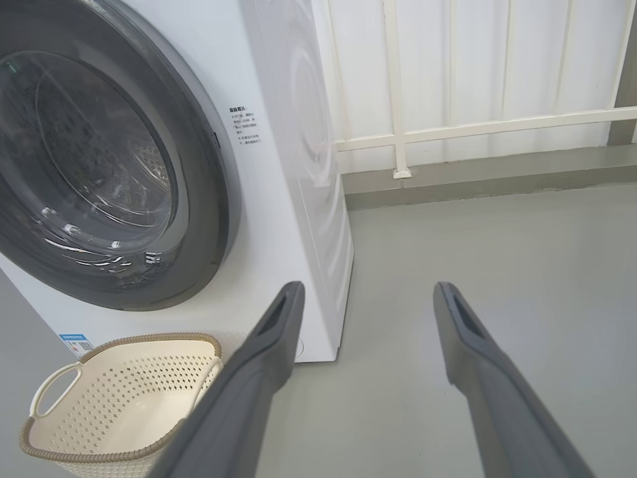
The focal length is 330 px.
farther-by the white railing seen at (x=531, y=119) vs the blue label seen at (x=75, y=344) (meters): 0.367
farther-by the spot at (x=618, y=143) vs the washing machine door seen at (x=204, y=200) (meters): 0.687
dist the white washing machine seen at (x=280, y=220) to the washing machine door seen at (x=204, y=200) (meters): 0.106
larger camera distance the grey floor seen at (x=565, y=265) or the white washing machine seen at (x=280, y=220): grey floor
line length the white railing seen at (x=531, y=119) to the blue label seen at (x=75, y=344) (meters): 1.498
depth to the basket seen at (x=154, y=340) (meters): 0.650
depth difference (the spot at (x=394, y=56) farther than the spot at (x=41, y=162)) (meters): 0.509
